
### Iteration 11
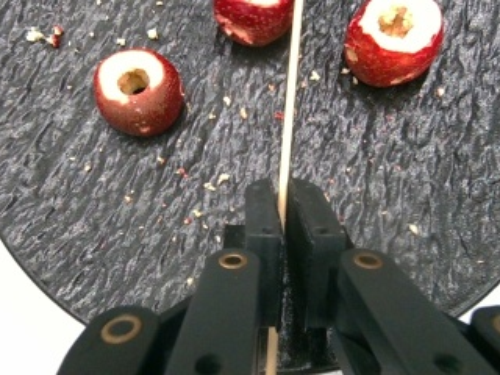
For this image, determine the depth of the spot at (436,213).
Close to 10.8 cm.

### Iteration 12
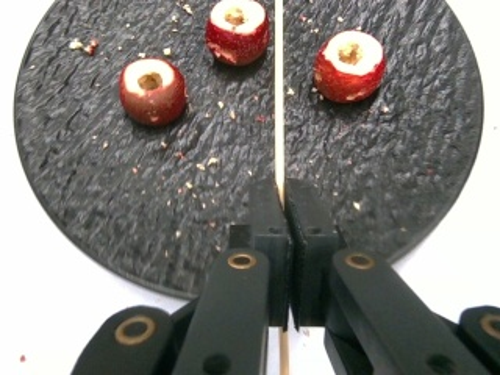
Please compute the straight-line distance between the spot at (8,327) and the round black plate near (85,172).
My estimate is 7.0 cm.
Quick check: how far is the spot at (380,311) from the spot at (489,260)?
Looks like 12.0 cm.
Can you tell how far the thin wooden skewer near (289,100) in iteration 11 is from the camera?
It's roughly 12.6 cm from the lens.

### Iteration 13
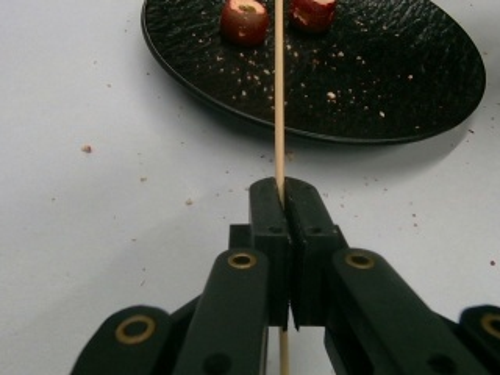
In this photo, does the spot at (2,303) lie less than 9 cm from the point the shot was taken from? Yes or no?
no
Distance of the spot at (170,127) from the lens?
About 17.3 cm from the camera.
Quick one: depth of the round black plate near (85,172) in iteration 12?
It's 14.1 cm away.
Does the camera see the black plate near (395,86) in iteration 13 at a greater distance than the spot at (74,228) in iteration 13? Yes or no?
yes
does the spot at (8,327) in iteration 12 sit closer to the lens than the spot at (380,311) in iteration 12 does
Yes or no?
no
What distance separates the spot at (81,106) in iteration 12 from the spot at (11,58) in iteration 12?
I get 7.1 cm.
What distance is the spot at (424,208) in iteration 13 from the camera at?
That's 16.3 cm.
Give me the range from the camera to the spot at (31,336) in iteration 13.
Looks like 11.0 cm.
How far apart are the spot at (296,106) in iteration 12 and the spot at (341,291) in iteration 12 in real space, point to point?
Roughly 11.2 cm.
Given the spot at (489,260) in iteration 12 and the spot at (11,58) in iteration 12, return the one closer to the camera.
Looks like the spot at (489,260) in iteration 12.
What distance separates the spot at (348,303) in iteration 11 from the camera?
Approximately 6.3 cm.
